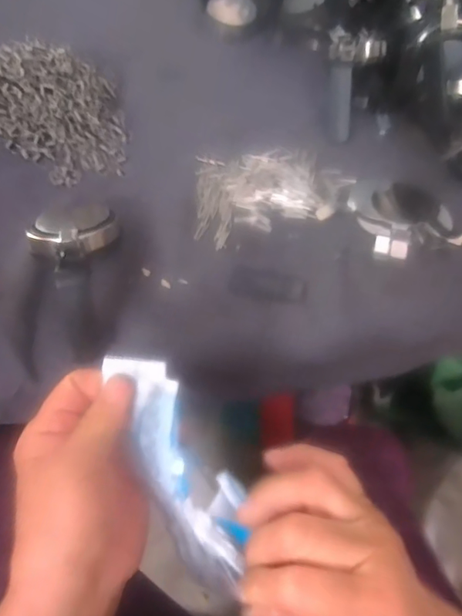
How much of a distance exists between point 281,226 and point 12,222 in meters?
0.229

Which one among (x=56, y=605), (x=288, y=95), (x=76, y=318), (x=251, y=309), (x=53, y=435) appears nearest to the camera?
(x=56, y=605)

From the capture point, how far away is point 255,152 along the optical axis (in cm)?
48.8

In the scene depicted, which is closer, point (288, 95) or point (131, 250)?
point (131, 250)

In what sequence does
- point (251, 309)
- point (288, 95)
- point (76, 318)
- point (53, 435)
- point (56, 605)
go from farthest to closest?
point (288, 95) > point (251, 309) > point (76, 318) > point (53, 435) > point (56, 605)

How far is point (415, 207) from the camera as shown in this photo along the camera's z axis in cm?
45.4

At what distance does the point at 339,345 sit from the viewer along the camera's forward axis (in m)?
0.391

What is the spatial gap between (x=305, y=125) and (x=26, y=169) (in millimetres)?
269

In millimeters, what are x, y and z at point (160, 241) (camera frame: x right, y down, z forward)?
(-59, -56, 434)

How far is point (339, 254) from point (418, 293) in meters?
0.072

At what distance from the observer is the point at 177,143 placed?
1.614 feet

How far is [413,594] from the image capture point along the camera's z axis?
216 millimetres

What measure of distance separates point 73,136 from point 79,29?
0.165m

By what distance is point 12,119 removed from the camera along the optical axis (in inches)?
18.60

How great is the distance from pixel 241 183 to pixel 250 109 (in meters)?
0.104

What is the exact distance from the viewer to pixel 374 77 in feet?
1.633

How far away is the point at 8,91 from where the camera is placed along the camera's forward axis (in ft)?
1.511

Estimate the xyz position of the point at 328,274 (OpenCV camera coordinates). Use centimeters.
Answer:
(8.1, -2.7, 41.6)

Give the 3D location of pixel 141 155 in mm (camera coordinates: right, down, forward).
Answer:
(-83, -143, 483)

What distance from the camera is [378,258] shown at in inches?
16.61

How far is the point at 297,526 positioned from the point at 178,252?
10.54 inches

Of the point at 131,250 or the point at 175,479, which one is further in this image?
the point at 131,250

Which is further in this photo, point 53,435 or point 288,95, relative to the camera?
point 288,95
